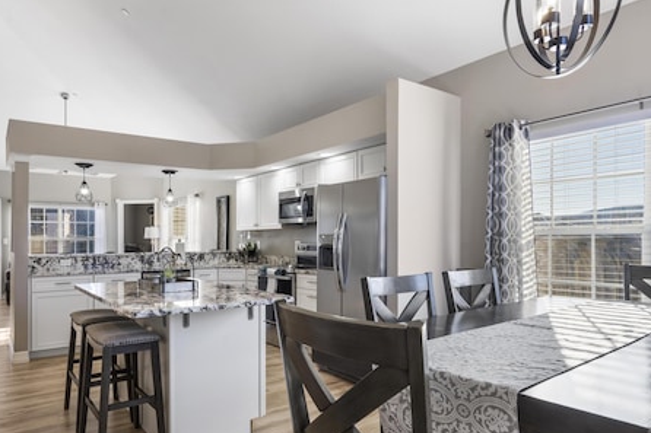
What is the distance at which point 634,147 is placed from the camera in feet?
10.8

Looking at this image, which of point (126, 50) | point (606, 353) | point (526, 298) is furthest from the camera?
point (126, 50)

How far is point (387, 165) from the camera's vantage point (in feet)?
12.0

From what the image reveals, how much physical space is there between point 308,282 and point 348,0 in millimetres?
2649

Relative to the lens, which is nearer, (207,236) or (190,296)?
(190,296)

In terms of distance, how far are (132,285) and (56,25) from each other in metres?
3.50

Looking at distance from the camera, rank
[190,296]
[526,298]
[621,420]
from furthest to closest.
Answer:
[526,298], [190,296], [621,420]

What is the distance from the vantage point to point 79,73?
5748mm

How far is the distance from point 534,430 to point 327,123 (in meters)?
3.67

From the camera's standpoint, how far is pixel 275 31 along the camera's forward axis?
425 cm

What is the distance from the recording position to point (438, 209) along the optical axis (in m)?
3.90

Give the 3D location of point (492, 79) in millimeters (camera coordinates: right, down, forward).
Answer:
(1347, -1115, 3886)

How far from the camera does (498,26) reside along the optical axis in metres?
3.60

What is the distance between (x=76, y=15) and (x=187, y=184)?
151 inches

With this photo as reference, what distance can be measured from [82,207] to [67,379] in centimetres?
704

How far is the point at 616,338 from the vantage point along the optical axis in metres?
1.67

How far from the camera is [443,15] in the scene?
3572mm

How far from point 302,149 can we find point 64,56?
3.37 m

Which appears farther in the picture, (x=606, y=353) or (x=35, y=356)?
(x=35, y=356)

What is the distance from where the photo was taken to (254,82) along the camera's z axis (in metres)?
5.14

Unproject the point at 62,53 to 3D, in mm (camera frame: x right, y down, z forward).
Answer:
(-3282, -2027, 5380)

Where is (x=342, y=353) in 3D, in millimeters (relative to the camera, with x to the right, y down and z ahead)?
(32, 284, 921)

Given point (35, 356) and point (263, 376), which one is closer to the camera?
point (263, 376)
